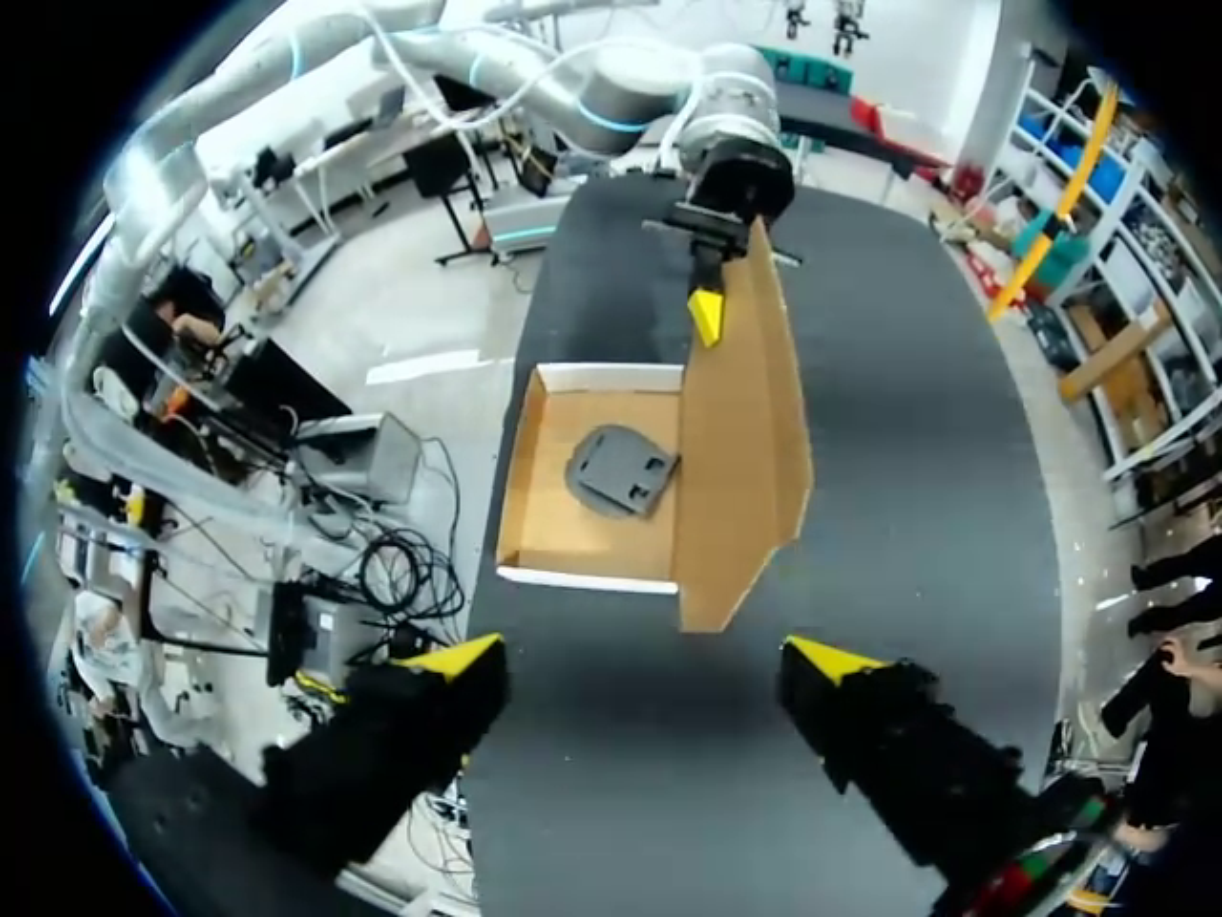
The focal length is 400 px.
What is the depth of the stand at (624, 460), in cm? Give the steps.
Physical size ≈ 7.9 cm
Opposite edges: (595, 509), (641, 434)
Size in pixels = √((641 − 595)² + (509 − 434)²) = 88 px
Depth = focal length × physical size ÷ size in pixels = 400 × 7.9 ÷ 88 = 35.9 cm
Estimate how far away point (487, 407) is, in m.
1.303
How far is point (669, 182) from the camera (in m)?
0.546
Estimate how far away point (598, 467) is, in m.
0.353
